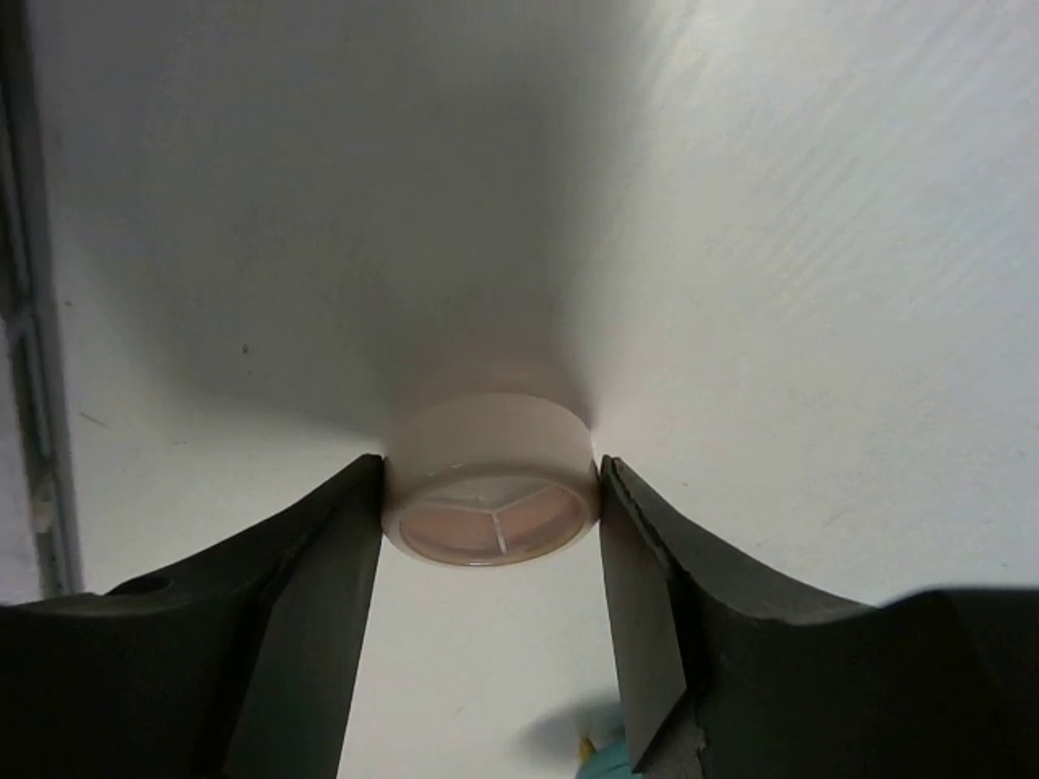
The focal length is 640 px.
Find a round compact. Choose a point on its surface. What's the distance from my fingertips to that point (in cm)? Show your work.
Where the fingertips would meet: at (493, 469), depth ≈ 14.9 cm
Round compact: at (492, 482), depth ≈ 13.3 cm
Forward = object depth − fingertip depth = 13.3 − 14.9 = -1.6 cm
Right of the fingertips ≈ 0.1 cm
Down from the fingertips ≈ 0.1 cm
Straight-line distance = √(forward² + right² + down²) = √((-1.6)² + 0.1² + 0.1²) = 1.6 cm
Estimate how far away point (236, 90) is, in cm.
9.9
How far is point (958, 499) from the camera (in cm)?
19.3
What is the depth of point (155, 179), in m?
0.11
